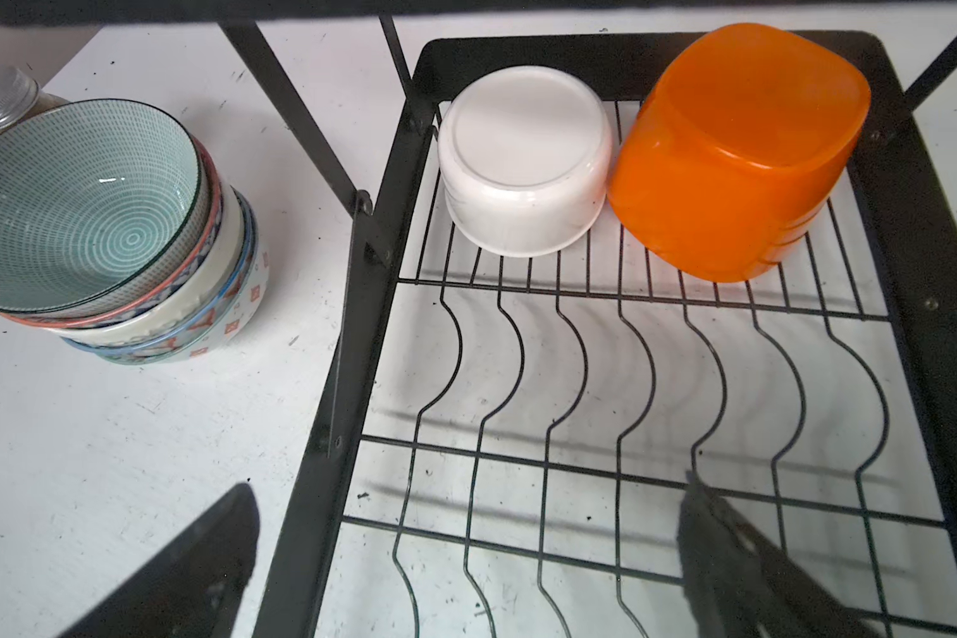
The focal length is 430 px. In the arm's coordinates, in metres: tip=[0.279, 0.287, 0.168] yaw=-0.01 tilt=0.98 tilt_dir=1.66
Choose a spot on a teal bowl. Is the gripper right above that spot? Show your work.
Teal bowl: pixel (65, 243)
Spot straight below the gripper: (504, 508)
Error right in the picture ≈ -0.237 m
Error up in the picture ≈ 0.123 m
Picture right, in the arm's axes = (cos(yaw), sin(yaw)) = (cos(-0.01), sin(-0.01)) = (1.000, -0.010)
Picture up, in the arm's axes = (-sin(yaw), cos(yaw)) = (0.010, 1.000)
Move = error right × picture right + error up × picture up = -0.237 × (1.000, -0.010) + 0.123 × (0.010, 1.000) = (-0.236, 0.125) m
Goal = tip + move = (0.279, 0.287) + (-0.236, 0.125) = (0.043, 0.412) m
Distance to move = √((-0.236)² + 0.125²) = 0.267 m
Lined up (within 0.02 m)? 0.267 ≥ 0.02, so no
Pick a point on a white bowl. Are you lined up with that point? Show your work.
White bowl: pixel (529, 133)
Spot straight below the gripper: (504, 508)
Error right in the picture ≈ 0.026 m
Error up in the picture ≈ 0.174 m
Picture right, in the arm's axes = (cos(yaw), sin(yaw)) = (cos(-0.01), sin(-0.01)) = (1.000, -0.010)
Picture up, in the arm's axes = (-sin(yaw), cos(yaw)) = (0.010, 1.000)
Move = error right × picture right + error up × picture up = 0.026 × (1.000, -0.010) + 0.174 × (0.010, 1.000) = (0.028, 0.174) m
Goal = tip + move = (0.279, 0.287) + (0.028, 0.174) = (0.307, 0.461) m
Distance to move = √(0.028² + 0.174²) = 0.176 m
Lined up (within 0.02 m)? 0.176 ≥ 0.02, so no
